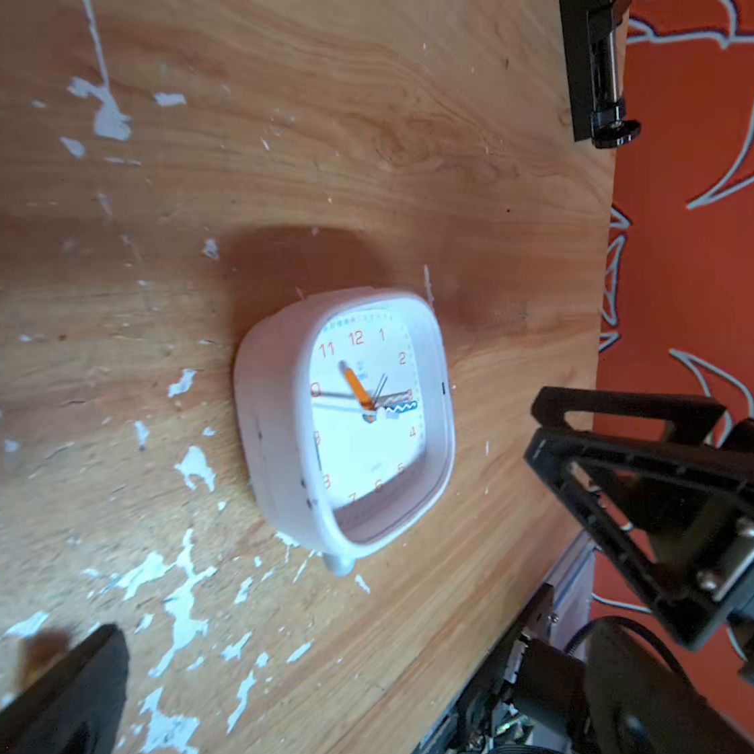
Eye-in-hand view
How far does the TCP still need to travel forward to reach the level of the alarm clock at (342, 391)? 9.0 cm
